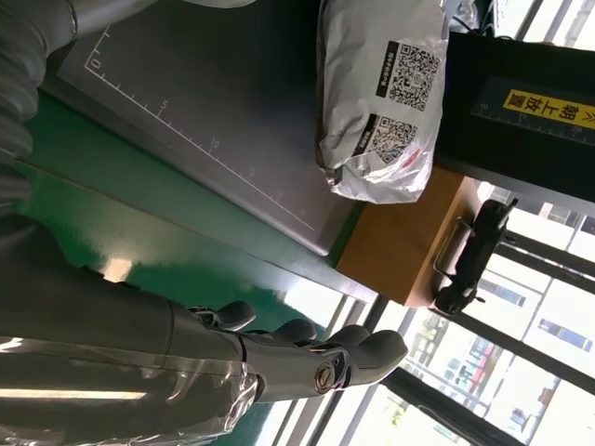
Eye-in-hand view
**How far from the camera would you say point x=506, y=146 is (mm)? Leave out the unit.**
404

**How far back from the lens is point x=543, y=156 (mm)? Leave out the unit.**
391

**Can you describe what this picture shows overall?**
A dark robotic hand and arm reach over a green surface, near a dark gray board with a ruled scale along its edge. A silvery bag with printed codes lies by the board, next to a brown box and a black device with a yellow label. Bright windows fill the background on the right.

**At what distance from the camera does the point @ x=575, y=130 appear (mm)? Leave out the unit.**
389

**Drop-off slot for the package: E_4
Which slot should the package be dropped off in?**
The package should go in slot E_4.

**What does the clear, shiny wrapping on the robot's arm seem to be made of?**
It seems to be made of thin clear plastic.

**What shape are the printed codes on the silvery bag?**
The printed codes are square.

**Estimate the camera's range to point x=417, y=252. Report lengths in mm. Leave out the unit.**
565

